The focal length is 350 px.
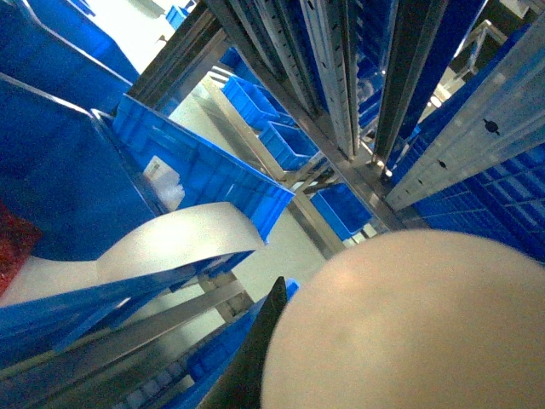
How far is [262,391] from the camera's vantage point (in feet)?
0.243

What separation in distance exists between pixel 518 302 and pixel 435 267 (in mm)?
15

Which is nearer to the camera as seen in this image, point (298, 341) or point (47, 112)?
point (298, 341)

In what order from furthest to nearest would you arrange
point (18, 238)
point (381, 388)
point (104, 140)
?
point (104, 140), point (18, 238), point (381, 388)

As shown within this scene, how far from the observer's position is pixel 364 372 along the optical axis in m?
0.063

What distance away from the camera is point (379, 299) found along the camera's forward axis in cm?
7.0

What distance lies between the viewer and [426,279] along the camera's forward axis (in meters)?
0.070

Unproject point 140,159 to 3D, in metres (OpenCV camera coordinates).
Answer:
(-0.277, -0.104, 0.675)

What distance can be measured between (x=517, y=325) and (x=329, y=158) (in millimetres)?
737

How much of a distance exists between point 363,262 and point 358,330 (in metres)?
0.016

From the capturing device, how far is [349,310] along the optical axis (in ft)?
0.234

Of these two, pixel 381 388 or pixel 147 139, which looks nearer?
pixel 381 388

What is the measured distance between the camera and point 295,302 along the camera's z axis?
0.082m

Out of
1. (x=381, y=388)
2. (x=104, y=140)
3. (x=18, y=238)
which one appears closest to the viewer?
(x=381, y=388)

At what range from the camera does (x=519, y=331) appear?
61 mm

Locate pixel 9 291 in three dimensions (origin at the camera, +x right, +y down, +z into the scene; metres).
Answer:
(-0.354, 0.104, 0.442)

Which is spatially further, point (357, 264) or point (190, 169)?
point (190, 169)

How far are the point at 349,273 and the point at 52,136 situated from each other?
0.714 meters

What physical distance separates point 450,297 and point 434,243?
0.014m

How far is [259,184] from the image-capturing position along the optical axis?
67.2 centimetres

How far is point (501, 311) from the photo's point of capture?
6.4 cm

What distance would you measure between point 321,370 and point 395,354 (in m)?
0.015

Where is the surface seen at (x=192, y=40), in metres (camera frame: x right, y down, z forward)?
(-0.197, -0.385, 0.761)
